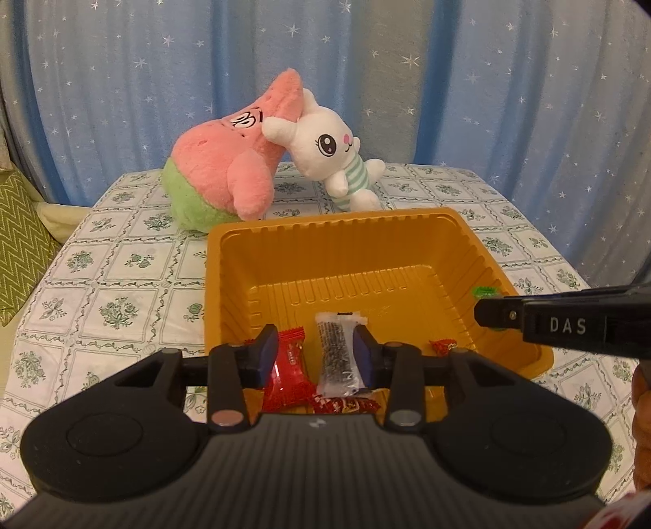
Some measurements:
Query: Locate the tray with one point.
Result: x=326, y=228
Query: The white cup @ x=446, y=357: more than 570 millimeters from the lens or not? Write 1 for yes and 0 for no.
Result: Not visible.
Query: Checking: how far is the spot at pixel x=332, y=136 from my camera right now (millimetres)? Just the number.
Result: 362
